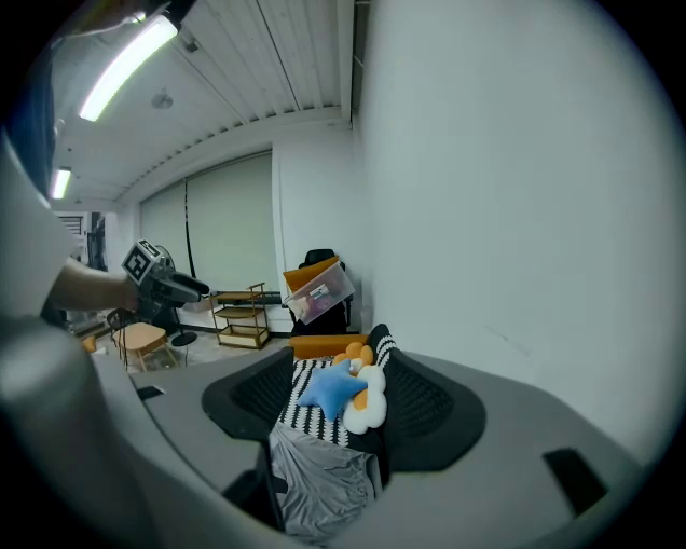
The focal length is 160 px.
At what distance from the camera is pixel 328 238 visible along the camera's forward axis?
68.61 inches

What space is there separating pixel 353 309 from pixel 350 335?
0.718 metres

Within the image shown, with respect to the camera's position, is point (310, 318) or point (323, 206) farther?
point (323, 206)

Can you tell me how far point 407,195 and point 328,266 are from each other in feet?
3.283

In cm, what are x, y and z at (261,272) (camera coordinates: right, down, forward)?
(-105.9, -2.7, 200.0)

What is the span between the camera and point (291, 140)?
162.2cm

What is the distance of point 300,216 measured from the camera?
5.711 ft

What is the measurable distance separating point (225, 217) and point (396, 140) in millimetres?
2340

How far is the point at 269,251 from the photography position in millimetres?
1948

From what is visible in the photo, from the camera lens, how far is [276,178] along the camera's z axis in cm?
169.9

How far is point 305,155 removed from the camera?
1.637 meters

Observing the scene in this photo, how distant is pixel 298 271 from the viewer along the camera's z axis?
142.2 centimetres

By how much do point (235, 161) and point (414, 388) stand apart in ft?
9.504

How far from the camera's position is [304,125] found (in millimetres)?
1563

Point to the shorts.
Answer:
(316, 472)

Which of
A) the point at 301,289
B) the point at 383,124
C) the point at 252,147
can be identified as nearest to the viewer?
the point at 383,124

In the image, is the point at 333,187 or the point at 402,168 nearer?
the point at 402,168

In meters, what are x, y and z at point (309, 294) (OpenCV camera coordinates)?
(-0.284, 0.172, 1.347)
